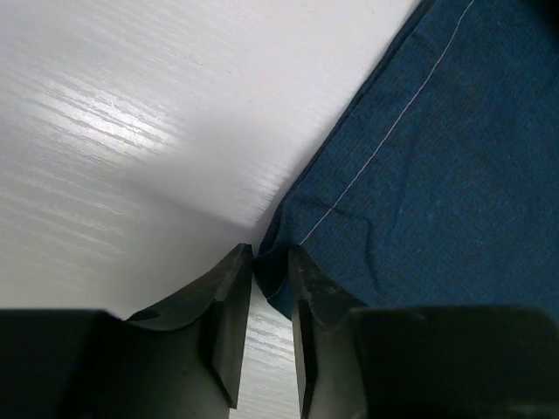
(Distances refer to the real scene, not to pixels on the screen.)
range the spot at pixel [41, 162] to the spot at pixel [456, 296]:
19cm
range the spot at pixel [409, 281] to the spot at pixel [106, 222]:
14cm
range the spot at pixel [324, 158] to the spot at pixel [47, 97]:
11cm
